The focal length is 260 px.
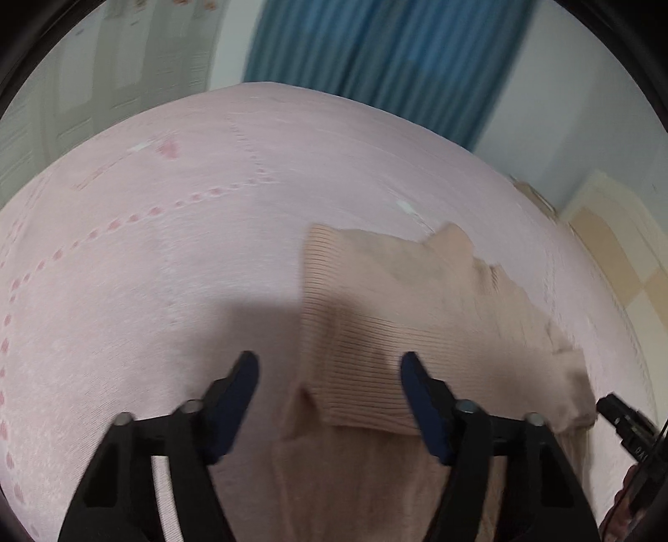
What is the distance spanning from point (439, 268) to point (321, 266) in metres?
0.153

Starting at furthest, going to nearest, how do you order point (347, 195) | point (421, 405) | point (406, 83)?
point (406, 83)
point (347, 195)
point (421, 405)

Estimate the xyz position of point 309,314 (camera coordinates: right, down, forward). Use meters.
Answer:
(-0.013, 0.017, 0.165)

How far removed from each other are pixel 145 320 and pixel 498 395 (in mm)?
282

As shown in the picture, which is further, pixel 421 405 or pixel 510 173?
pixel 510 173

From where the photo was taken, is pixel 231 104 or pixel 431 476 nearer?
pixel 431 476

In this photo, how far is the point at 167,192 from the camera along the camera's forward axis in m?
0.231

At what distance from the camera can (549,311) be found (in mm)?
310

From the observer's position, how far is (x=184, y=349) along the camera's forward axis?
5.51 inches

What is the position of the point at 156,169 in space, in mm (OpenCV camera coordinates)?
(-230, -159, 256)

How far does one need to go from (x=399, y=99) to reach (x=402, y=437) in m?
2.018

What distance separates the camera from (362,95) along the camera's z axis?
1.430 m

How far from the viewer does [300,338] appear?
6.72 inches

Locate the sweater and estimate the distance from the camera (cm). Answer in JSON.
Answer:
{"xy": [376, 334], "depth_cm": 17.0}

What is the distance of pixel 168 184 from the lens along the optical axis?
0.241 meters

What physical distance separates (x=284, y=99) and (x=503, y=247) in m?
0.801

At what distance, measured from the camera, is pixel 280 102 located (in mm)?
648

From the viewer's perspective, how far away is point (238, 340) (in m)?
0.156
